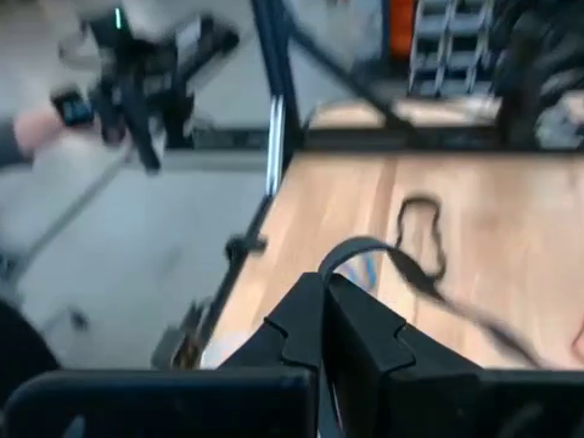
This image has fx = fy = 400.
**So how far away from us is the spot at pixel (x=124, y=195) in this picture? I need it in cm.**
214.1 centimetres

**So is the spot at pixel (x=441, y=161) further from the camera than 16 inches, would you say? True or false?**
true

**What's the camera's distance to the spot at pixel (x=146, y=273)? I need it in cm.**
165.9 centimetres

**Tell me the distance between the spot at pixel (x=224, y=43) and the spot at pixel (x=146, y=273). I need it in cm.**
114.9 centimetres

